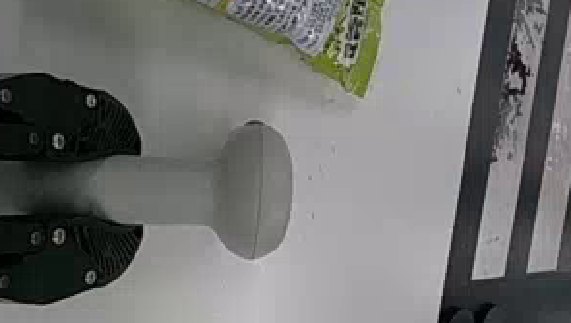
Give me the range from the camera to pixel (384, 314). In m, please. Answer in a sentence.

The camera is separated from pixel (384, 314) by 0.39 m.

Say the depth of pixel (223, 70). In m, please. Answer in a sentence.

The range from the camera to pixel (223, 70) is 0.26 m.

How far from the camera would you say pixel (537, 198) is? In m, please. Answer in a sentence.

Pixel (537, 198) sits 2.61 m from the camera.

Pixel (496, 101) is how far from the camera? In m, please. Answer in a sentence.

The distance from the camera to pixel (496, 101) is 2.14 m.

